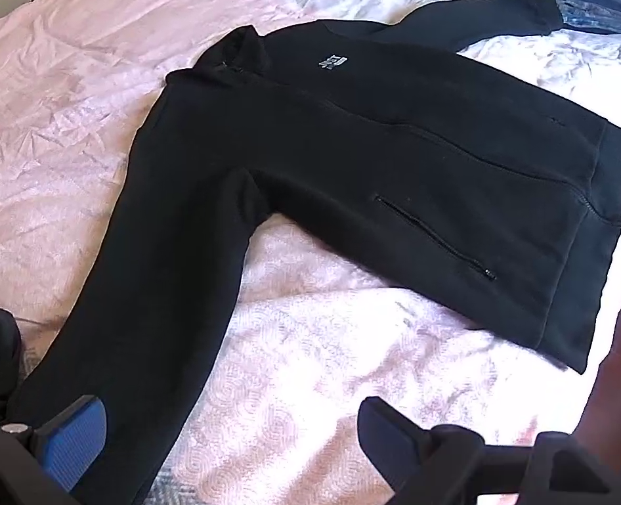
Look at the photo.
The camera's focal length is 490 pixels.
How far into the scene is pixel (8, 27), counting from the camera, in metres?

It's roughly 0.916 m from the lens.

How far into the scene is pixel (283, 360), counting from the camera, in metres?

It's roughly 0.403 m from the lens.

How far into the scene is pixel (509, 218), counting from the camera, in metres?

It's roughly 0.496 m from the lens.

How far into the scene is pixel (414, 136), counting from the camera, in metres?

It's roughly 0.583 m from the lens.

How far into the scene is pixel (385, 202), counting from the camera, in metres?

It's roughly 0.508 m from the lens.

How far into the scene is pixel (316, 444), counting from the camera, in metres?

It's roughly 0.358 m from the lens.

